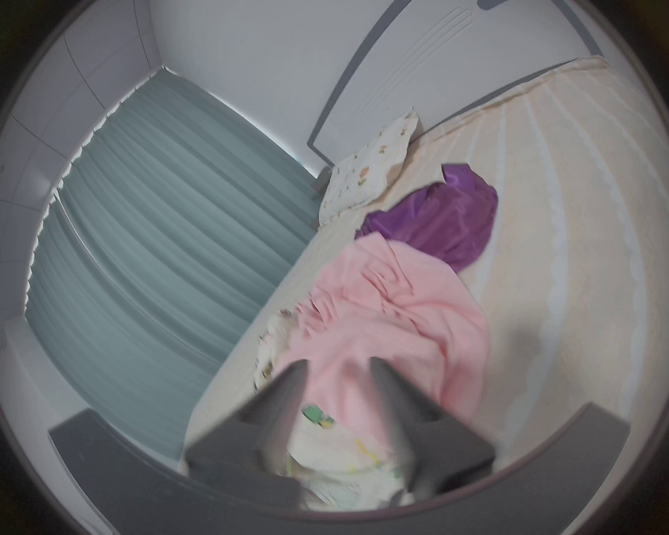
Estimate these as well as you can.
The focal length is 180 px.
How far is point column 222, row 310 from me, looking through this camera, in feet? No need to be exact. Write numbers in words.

Four feet

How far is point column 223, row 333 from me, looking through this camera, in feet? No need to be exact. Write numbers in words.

Four feet

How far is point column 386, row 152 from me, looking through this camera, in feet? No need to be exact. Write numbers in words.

Two feet

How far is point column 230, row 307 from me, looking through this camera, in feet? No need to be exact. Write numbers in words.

Four feet

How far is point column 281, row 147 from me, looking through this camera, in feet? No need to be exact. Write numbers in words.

Four feet

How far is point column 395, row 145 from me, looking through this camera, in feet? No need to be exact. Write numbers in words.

Two feet

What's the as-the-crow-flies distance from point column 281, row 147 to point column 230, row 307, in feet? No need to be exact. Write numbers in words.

Four feet

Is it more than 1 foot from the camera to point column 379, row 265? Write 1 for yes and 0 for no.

0

